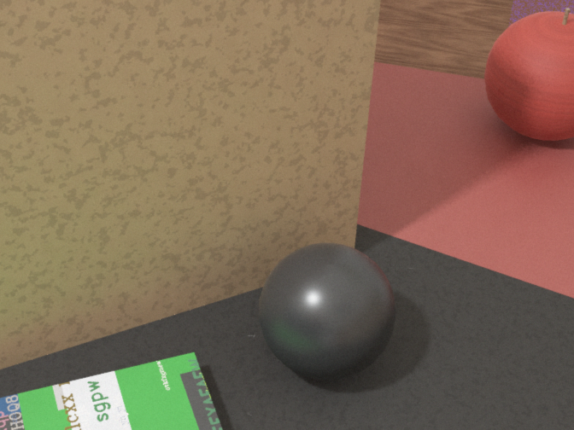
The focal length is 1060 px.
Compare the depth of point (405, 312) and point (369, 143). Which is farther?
Point (369, 143).
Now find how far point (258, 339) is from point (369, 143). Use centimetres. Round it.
18 cm.
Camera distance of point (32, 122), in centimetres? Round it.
44 cm.
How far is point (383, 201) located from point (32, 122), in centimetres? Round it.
25 cm.
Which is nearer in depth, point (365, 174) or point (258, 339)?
Point (258, 339).
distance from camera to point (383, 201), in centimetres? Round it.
63 cm.
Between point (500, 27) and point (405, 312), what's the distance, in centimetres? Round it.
130 cm.
